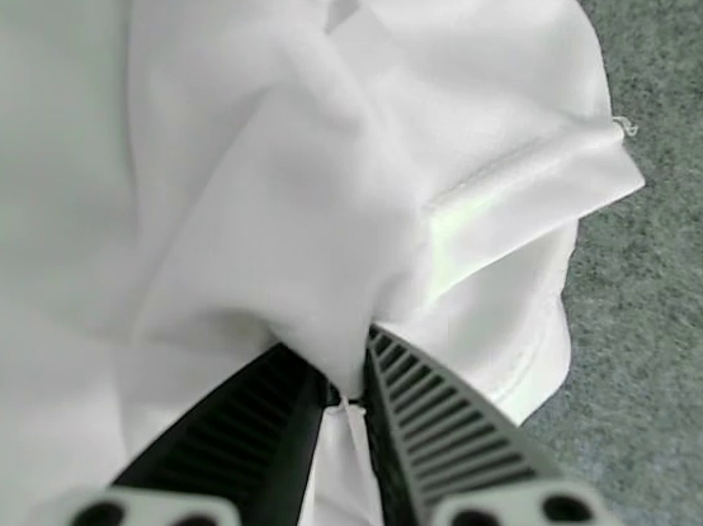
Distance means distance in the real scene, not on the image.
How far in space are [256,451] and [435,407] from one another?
3.4 cm

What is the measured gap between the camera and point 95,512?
0.085m

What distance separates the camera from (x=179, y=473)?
9.8 cm

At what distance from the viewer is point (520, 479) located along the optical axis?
9.4 cm

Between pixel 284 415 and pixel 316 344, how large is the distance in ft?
0.079

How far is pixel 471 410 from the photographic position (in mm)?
110

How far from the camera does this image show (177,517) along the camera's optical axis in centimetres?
8.3

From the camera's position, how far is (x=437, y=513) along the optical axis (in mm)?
86

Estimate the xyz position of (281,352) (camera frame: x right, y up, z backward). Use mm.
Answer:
(-16, -21, -133)

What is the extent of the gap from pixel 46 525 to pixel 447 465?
0.197ft

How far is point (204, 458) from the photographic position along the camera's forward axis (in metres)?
0.102

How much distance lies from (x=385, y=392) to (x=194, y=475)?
38 millimetres

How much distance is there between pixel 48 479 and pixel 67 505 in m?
0.070

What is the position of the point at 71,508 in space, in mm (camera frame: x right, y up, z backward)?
(-40, -35, -84)

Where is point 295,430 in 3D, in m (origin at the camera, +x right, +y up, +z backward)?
(-0.011, -0.033, -0.114)

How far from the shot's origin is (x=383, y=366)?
0.410 feet

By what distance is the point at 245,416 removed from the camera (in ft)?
0.369
